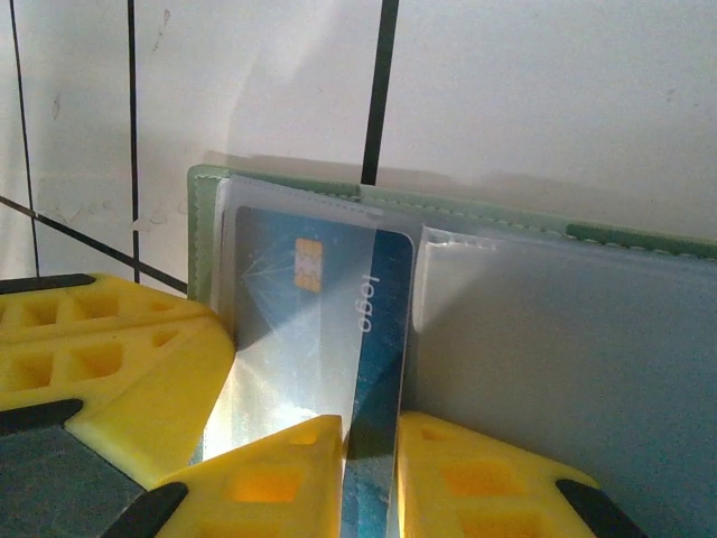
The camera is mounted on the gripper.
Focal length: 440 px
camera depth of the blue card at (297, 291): 10 centimeters
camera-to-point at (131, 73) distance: 14 centimeters
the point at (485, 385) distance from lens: 8 centimeters
